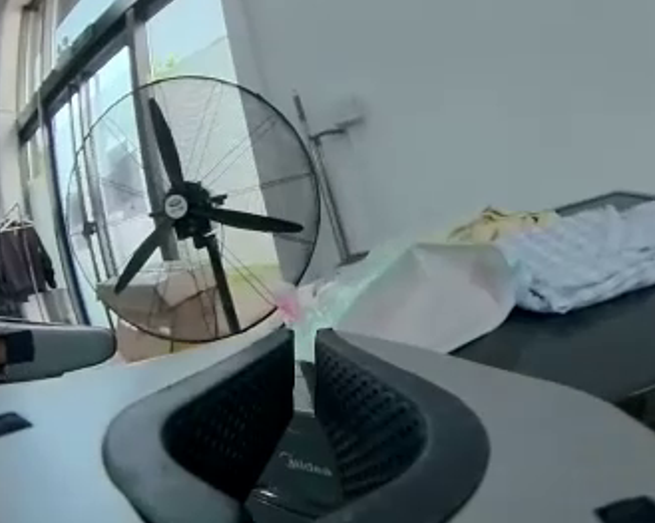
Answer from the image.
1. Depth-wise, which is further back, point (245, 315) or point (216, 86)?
point (245, 315)
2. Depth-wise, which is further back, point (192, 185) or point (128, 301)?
point (128, 301)
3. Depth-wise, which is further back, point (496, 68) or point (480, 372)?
point (496, 68)
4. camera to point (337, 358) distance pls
~9.7 cm
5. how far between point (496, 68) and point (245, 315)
~103.6 cm
